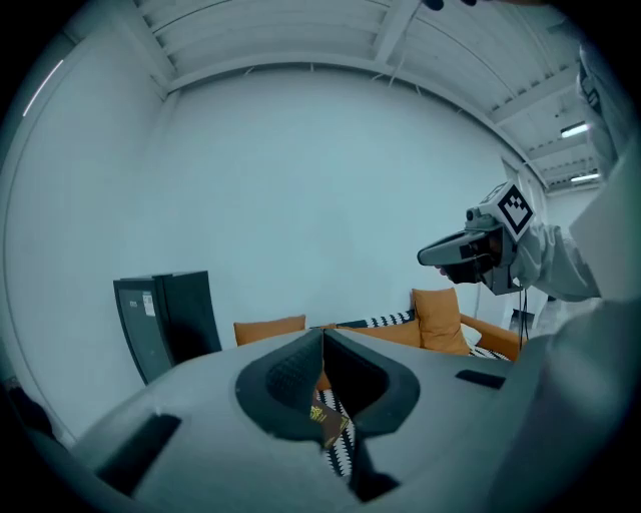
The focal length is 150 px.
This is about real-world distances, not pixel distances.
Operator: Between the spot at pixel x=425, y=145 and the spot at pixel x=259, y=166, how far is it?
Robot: About 1.279m.
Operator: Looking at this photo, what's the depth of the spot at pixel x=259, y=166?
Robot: I'd say 0.810m.
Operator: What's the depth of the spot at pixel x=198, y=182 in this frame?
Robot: Roughly 0.763m from the viewpoint.
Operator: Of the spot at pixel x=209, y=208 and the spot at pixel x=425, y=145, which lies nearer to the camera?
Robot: The spot at pixel x=209, y=208, by the look of it.
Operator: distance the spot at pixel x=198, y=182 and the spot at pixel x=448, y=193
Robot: Roughly 1.822m in a straight line.
